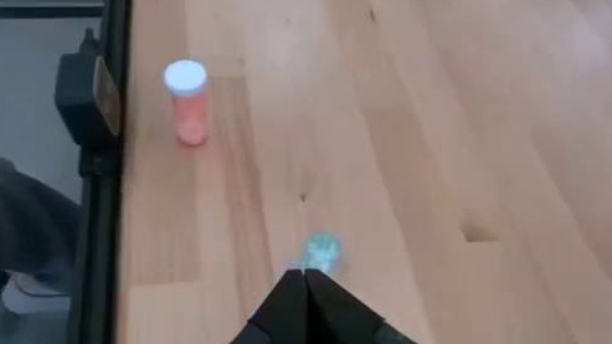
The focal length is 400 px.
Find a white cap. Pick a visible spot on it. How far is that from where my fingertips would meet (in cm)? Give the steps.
Where the fingertips would meet: pixel (313, 284), depth ≈ 10.9 cm
White cap: pixel (186, 73), depth ≈ 25.9 cm
Forward = object depth − fingertip depth = 25.9 − 10.9 = 15.0 cm
Right of the fingertips ≈ -6.7 cm
Down from the fingertips ≈ -11.0 cm
Straight-line distance = √(forward² + right² + down²) = √(15.0² + (-6.7)² + (-11.0)²) = 19.8 cm
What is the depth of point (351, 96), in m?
0.344
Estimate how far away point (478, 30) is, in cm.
40.1
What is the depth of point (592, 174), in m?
0.321
